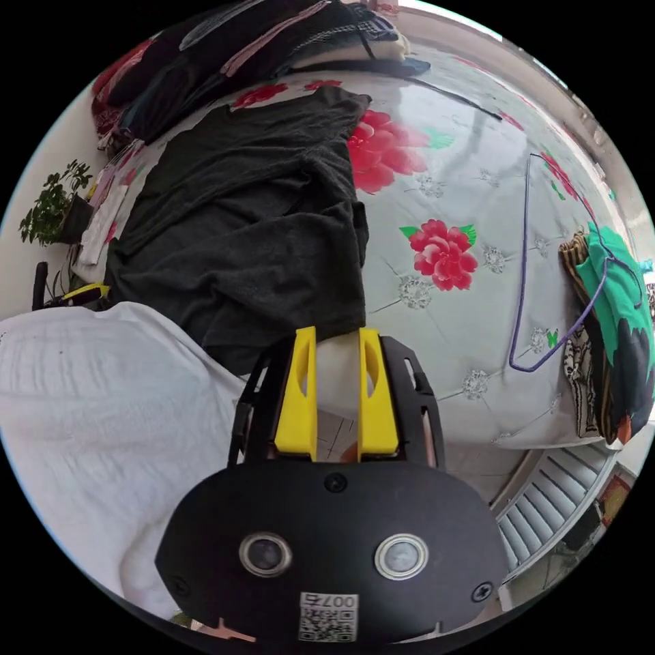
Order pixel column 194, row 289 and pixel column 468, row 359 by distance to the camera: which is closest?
pixel column 468, row 359
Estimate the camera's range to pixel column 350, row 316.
161 mm
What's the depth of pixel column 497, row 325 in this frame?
151 mm
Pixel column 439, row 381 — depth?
159 mm
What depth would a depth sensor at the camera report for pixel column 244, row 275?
167 mm
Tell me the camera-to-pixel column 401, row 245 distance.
164 mm
